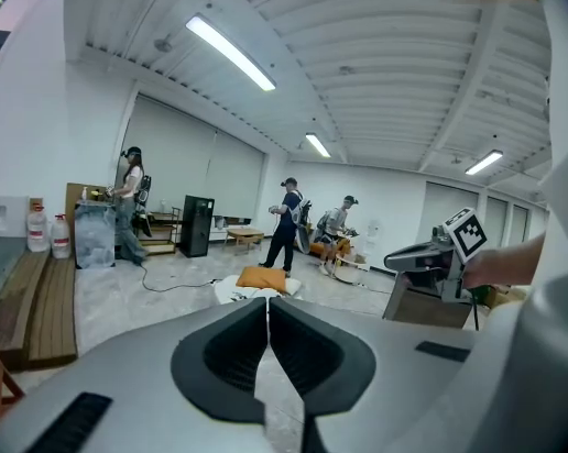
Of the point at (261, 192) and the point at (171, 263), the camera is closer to the point at (171, 263).
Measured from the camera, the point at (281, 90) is 2.12 meters away.
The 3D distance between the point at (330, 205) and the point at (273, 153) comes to 2.25 meters.
